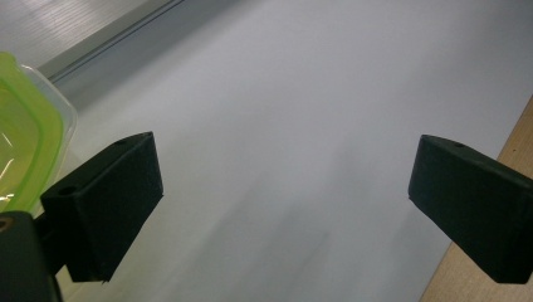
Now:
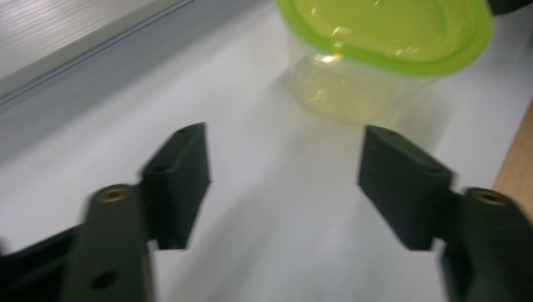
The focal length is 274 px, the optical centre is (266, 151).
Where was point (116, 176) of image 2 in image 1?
hidden
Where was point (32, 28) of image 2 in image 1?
[69, 21]
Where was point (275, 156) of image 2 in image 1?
[284, 115]
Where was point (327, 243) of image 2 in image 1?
[334, 189]
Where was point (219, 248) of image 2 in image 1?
[231, 195]
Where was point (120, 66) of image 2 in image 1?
[142, 47]
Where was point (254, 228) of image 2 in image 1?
[264, 177]
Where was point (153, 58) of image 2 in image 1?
[171, 38]
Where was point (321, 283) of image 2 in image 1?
[327, 224]
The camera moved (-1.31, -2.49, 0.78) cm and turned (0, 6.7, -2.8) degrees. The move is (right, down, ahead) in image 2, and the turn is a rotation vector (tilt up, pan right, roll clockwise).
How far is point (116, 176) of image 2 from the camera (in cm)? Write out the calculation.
Same point in image 1: hidden, so can't triangulate
Depth ≈ 14.6 cm
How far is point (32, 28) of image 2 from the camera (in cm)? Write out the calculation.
Same point in image 1: (69, 21)
Lens distortion: small
With the camera's turn undone = (69, 21) rotated by (0, -6.7, 2.8) degrees = (23, -3)
Parallax in y = -3 - 28 = -31 px
Pixels from centre = -3 - 151 = -154 px
Depth = (focal length × move down - pixels from centre × move ahead) / parallax = (274 × (-2.49) - (-154) × 0.78) / (-31) = (-682.26 - (-120.12)) / (-31) = -562.14 / (-31) = 18.1 cm
